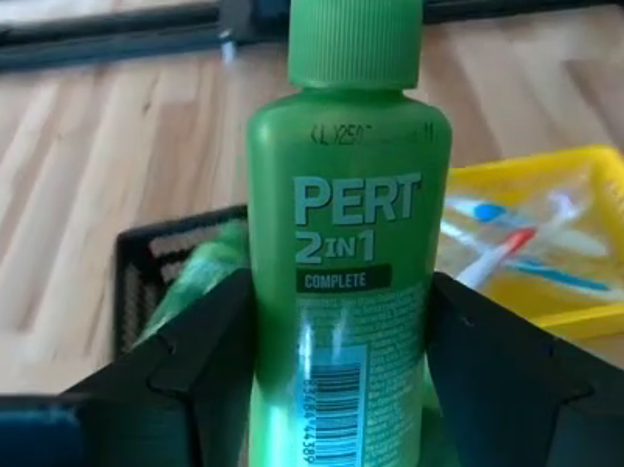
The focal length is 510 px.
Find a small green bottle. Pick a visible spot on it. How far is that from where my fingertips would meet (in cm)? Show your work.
Where the fingertips would meet: at (341, 305), depth ≈ 11.0 cm
Small green bottle: at (346, 228), depth ≈ 8.3 cm
Forward = object depth - fingertip depth = 8.3 - 11.0 = -2.7 cm
Right of the fingertips ≈ -0.2 cm
Down from the fingertips ≈ -1.7 cm
Distance = √(forward² + right² + down²) = √((-2.7)² + (-0.2)² + (-1.7)²) = 3.2 cm
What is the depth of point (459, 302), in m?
0.089
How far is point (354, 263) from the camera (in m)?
0.084
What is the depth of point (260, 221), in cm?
8.8
